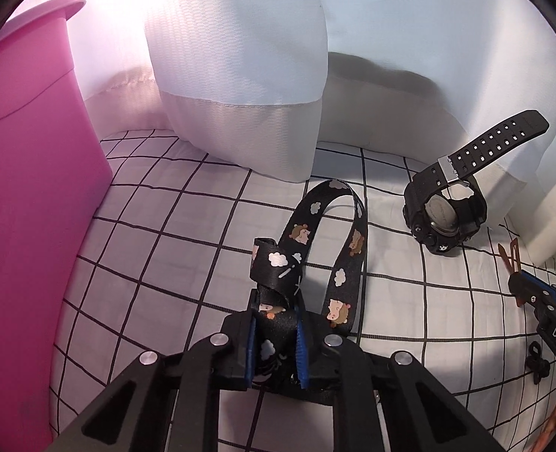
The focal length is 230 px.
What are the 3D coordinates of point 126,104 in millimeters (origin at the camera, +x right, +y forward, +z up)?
(-182, 205, 150)

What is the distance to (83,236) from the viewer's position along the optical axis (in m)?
0.143

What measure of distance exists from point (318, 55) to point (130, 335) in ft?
0.682

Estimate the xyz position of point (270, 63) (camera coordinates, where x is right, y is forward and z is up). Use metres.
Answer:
(-0.004, 0.104, 0.090)

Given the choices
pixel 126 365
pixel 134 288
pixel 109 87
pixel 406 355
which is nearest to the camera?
pixel 406 355

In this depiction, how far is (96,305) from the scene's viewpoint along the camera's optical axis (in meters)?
0.118

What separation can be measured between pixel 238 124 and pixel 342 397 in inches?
6.16

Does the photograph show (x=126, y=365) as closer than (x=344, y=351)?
No

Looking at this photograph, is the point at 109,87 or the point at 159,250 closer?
the point at 159,250

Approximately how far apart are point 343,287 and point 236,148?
12.4 centimetres

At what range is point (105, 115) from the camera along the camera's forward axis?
0.696 ft

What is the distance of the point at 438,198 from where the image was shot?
151 mm

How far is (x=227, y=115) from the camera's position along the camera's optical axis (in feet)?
0.456

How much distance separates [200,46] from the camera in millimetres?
96

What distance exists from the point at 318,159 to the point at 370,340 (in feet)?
0.498

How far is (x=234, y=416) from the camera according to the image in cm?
8.9

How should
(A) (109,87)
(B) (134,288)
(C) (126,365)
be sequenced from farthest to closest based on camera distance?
1. (A) (109,87)
2. (B) (134,288)
3. (C) (126,365)

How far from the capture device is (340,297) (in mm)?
115

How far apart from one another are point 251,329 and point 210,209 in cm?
10.3

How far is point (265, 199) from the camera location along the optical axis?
0.555 ft

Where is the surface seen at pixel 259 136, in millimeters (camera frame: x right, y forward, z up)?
(-12, 148, 61)

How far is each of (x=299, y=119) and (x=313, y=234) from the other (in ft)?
0.250

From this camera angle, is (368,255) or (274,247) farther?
(368,255)
